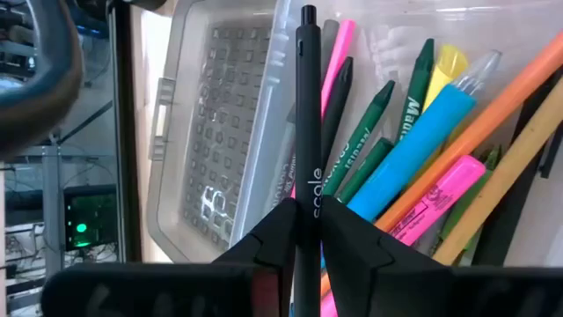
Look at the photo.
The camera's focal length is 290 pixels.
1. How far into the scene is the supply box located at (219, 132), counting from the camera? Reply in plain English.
From where the picture was taken, the supply box located at (219, 132) is about 0.242 meters away.
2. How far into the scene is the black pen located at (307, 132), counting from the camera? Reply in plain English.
From where the picture was taken, the black pen located at (307, 132) is about 0.101 meters away.
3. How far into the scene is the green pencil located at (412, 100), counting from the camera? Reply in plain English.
From where the picture was taken, the green pencil located at (412, 100) is about 0.128 meters away.
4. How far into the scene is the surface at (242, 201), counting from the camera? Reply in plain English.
From where the picture was taken, the surface at (242, 201) is about 0.170 meters away.
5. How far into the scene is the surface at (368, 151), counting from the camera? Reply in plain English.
From where the picture was taken, the surface at (368, 151) is about 0.150 meters away.
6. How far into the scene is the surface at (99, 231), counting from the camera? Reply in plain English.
From where the picture was taken, the surface at (99, 231) is about 2.395 meters away.
